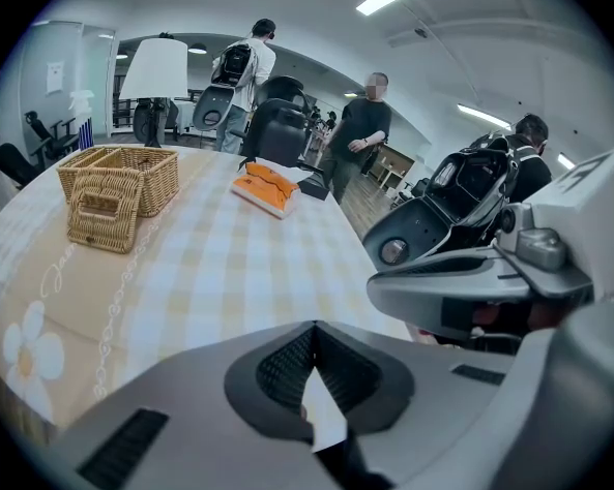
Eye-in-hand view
**Quick one: depth of the pack near (265, 185), in mm? Just the number.**
354

**What's the spatial distance between the pack near (265, 185) and pixel (364, 198), in mm? Just the number.**
3462

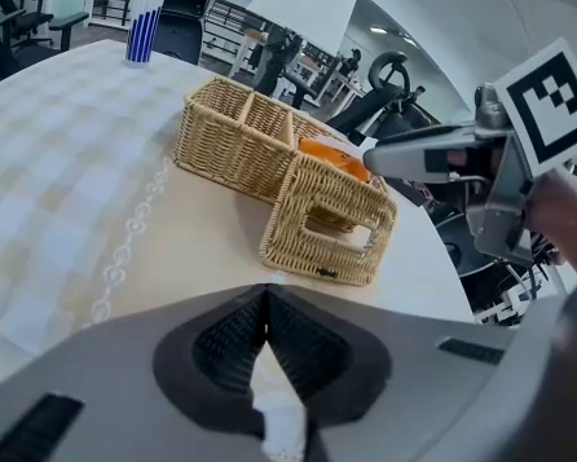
**Quick one: depth of the cover near (329, 228), in mm? Just the number.**
305

**What's the spatial distance between the cover near (329, 228) and pixel (237, 126), in mm? Just the number.**
203

